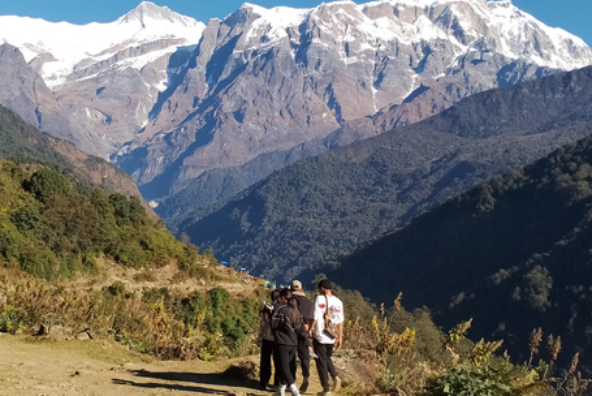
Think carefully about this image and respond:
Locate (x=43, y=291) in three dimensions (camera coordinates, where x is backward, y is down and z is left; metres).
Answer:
(-15.95, 2.35, 6.36)

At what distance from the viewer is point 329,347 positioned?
9801mm

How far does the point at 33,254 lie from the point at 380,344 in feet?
90.3

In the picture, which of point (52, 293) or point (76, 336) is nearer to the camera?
point (76, 336)

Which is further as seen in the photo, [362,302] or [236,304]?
[362,302]

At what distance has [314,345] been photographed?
384 inches

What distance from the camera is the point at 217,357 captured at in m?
13.5

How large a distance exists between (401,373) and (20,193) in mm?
35175

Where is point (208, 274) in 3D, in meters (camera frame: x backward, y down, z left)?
(-49.26, 5.81, 6.66)

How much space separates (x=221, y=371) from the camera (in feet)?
37.6

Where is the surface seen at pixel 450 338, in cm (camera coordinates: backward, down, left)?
(-1081, 228, -249)

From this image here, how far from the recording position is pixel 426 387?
8612 mm

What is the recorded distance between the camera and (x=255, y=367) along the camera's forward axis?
36.7 ft

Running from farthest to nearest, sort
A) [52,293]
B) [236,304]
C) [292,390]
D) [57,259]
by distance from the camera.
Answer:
[236,304] → [57,259] → [52,293] → [292,390]

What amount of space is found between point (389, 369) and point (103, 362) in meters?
5.17

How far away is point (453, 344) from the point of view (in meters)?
11.2

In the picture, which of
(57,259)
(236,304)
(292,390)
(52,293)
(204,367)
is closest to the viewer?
(292,390)

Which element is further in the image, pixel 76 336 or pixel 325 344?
pixel 76 336

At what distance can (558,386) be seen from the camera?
28.1ft

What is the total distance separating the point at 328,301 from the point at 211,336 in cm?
543

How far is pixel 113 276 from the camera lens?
4144 cm

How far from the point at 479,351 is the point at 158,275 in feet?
125

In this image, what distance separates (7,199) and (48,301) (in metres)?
24.9
